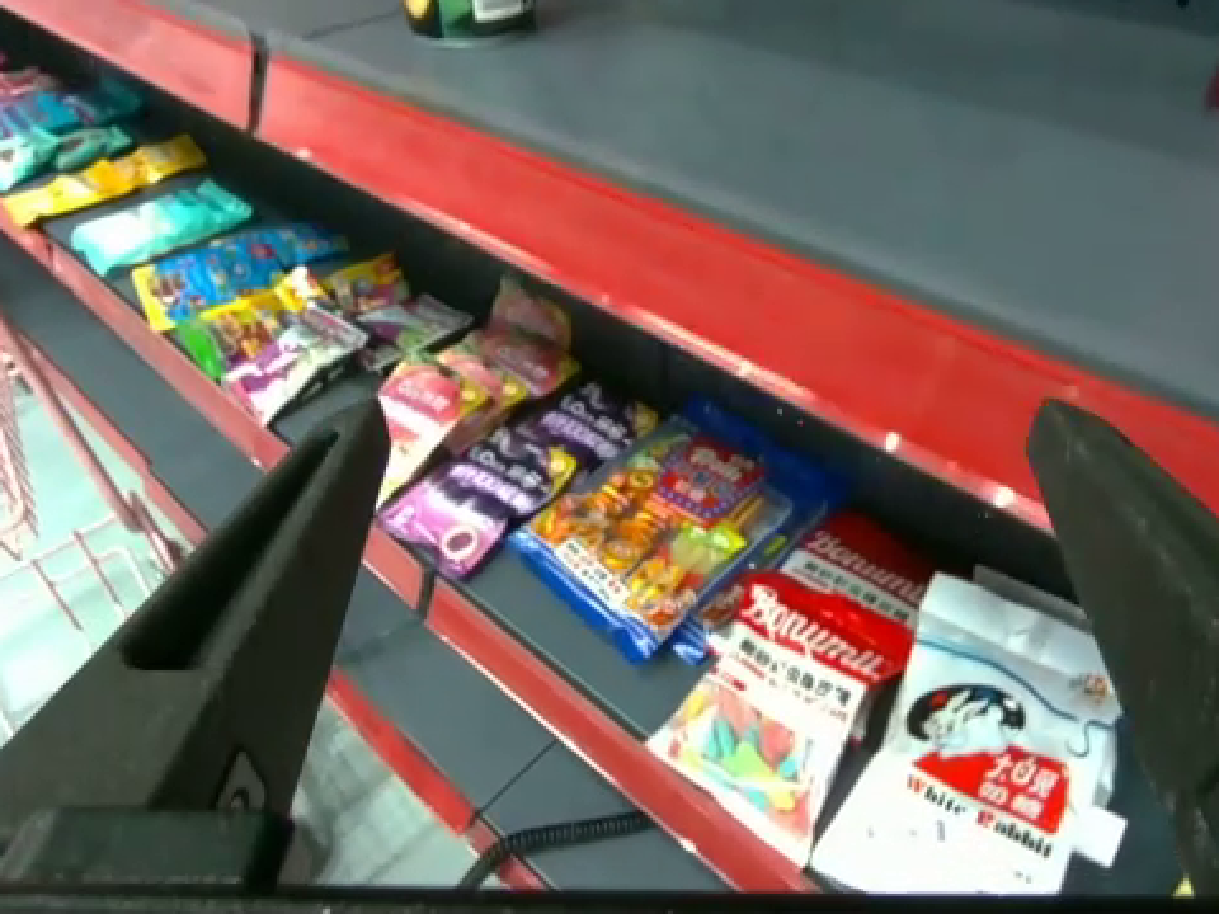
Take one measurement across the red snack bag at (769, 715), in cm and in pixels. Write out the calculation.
Physical span ~ 15.9 cm
Opposite edges: (725, 805), (829, 596)
Span in pixels = sqrt((829 - 725)**2 + (805 - 596)**2) = 233 px
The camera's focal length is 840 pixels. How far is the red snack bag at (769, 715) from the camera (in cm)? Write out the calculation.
Depth = focal length * physical span / span in pixels = 840 * 15.9 / 233 = 57.3 cm
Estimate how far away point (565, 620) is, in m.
0.638
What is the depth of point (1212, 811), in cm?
8.5
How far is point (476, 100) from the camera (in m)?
0.320
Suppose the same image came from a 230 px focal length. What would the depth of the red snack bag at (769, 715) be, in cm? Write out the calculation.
Depth = focal length * physical span / span in pixels = 230 * 15.9 / 233 = 15.7 cm
